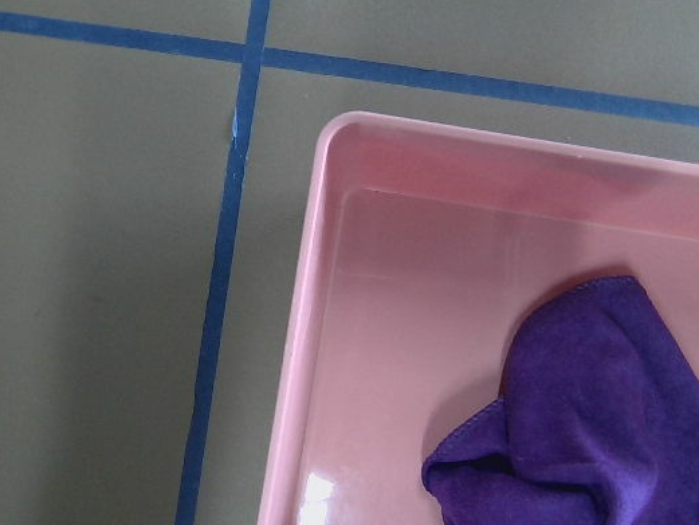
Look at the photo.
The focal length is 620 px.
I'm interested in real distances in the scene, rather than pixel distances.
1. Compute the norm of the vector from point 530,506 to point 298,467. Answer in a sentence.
My estimate is 117 millimeters.
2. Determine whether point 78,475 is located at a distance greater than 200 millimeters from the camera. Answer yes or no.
yes
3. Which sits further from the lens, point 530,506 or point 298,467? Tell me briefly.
Looks like point 298,467.
